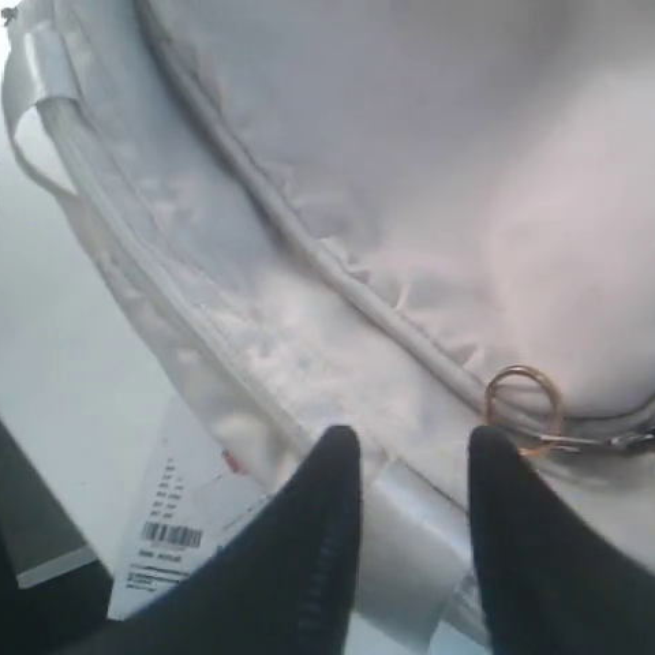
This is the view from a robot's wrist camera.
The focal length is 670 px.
Which way must you shift to be aligned with the bag at 351,208: left or right?
1. right
2. left
2
Approach-axis distance from fingertips to the bag at 351,208, please.
1. 38.8 centimeters
2. 20.2 centimeters
2
